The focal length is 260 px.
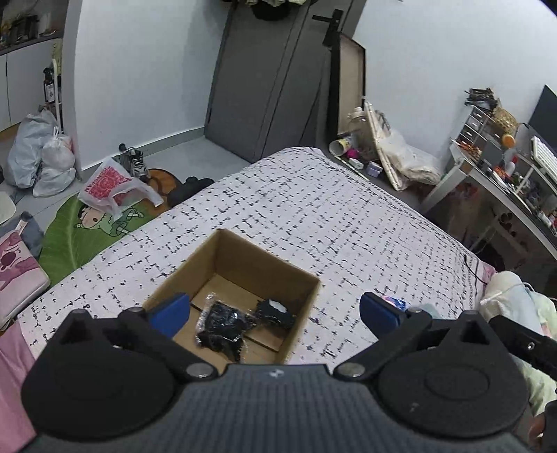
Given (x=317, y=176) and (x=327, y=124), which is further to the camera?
(x=327, y=124)

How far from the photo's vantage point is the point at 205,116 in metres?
1.541

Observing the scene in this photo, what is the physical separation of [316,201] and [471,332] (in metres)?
0.526

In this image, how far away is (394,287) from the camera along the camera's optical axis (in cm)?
44.8

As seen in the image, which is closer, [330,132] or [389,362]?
[389,362]

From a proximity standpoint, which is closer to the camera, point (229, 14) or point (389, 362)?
point (389, 362)

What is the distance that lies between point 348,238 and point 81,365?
514 mm

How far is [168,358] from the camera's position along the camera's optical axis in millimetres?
64

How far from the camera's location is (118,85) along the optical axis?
2.982ft

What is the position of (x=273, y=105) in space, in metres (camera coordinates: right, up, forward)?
(-0.013, 0.679, 1.274)

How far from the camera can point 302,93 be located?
1163 mm

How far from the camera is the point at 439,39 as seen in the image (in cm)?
67.2

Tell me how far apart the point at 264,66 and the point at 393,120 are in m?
0.714

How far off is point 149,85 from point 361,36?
1.042 meters

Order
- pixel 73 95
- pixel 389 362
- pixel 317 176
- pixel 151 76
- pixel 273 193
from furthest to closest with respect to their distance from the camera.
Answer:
pixel 151 76
pixel 73 95
pixel 317 176
pixel 273 193
pixel 389 362

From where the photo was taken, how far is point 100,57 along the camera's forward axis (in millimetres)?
730

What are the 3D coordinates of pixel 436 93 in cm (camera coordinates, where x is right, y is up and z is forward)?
(67.0, 58.2, 81.8)

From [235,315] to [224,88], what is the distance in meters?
1.435

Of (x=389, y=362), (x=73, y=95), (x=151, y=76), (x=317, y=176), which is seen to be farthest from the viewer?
(x=151, y=76)

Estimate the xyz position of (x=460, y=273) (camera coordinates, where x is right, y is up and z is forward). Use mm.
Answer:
(471, -104, 536)

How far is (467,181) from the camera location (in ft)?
2.693

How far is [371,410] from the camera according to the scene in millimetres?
44

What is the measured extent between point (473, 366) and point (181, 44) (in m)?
1.500
